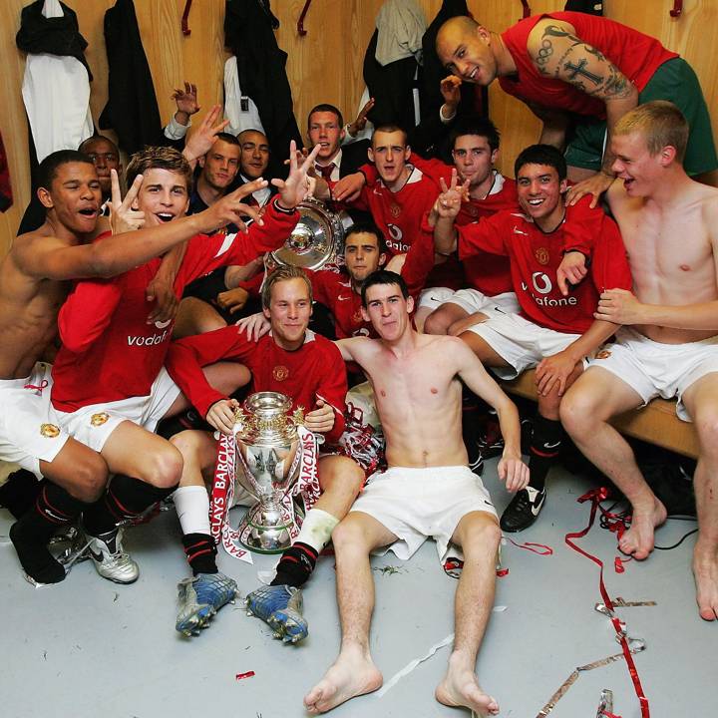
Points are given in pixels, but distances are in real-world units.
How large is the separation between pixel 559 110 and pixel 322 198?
4.02ft

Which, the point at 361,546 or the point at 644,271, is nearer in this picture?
the point at 361,546

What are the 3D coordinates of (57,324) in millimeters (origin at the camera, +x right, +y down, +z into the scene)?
(-1028, -117, 2629)

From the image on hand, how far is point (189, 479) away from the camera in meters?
2.71

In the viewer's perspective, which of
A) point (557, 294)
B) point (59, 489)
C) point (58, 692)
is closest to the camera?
point (58, 692)

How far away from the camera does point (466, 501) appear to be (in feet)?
8.57

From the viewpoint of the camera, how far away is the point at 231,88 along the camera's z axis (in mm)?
4715

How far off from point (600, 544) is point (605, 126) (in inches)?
73.0

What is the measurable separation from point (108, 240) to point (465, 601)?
1480 mm

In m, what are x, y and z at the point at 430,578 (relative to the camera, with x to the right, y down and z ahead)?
(0.24, 0.75, 2.62)

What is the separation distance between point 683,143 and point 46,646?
2.68 metres

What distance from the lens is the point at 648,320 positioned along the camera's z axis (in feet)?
8.96

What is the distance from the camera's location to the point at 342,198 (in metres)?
3.92

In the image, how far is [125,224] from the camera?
7.78 feet

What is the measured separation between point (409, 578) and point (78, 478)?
1144 millimetres

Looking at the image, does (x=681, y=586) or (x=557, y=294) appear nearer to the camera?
(x=681, y=586)

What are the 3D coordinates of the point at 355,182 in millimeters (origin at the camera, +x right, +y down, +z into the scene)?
(-18, -895, 3922)

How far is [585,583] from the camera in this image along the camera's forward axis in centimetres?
259

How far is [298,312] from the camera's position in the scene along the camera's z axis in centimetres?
286

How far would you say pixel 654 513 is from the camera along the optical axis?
2.84 meters

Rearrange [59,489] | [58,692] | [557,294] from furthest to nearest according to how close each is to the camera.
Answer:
[557,294]
[59,489]
[58,692]

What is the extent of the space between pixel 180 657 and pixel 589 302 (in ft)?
6.71
